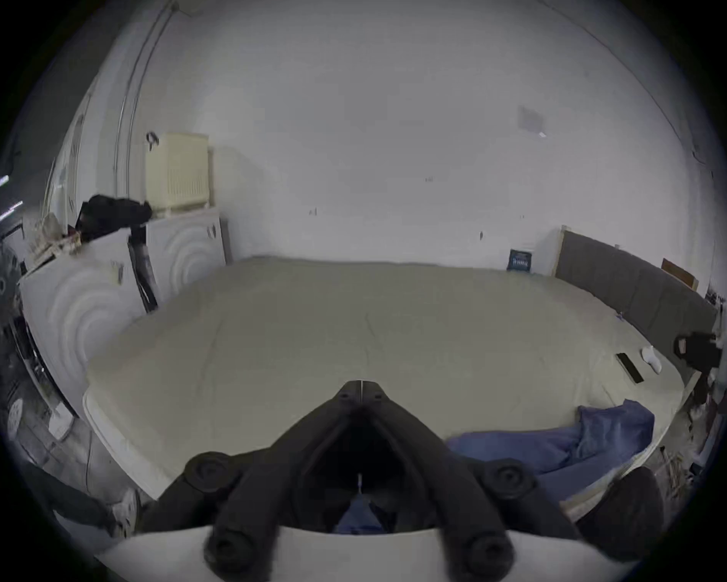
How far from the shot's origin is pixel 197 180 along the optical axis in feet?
3.13

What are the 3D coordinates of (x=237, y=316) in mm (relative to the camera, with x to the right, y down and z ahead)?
(-388, 79, 594)

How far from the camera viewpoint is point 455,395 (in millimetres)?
357

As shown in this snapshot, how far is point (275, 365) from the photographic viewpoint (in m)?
0.43

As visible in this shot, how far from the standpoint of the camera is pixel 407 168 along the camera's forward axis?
1022 mm

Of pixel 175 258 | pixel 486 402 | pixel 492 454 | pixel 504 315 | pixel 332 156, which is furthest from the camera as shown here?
pixel 332 156

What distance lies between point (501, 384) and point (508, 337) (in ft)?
0.66

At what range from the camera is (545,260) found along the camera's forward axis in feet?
3.59

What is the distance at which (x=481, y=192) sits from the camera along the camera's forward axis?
101.4 cm

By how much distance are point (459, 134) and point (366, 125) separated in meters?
0.51

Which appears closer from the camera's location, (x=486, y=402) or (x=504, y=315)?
(x=486, y=402)

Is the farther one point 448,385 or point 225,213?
point 225,213

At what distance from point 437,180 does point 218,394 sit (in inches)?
49.54

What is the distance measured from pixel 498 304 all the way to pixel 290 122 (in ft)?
4.59

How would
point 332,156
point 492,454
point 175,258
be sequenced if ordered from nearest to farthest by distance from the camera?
1. point 492,454
2. point 175,258
3. point 332,156

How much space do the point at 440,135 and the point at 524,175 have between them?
551mm

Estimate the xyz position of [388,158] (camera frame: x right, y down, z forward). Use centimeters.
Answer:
(13.3, -70.2, 101.2)

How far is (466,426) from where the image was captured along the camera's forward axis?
0.29 metres

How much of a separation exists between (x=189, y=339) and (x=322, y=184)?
996mm

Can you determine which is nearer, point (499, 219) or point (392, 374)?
point (392, 374)

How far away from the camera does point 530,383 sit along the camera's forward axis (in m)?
0.36

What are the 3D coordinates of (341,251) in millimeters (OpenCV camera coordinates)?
(-129, -229, 1237)

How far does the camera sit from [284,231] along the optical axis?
1.23 metres
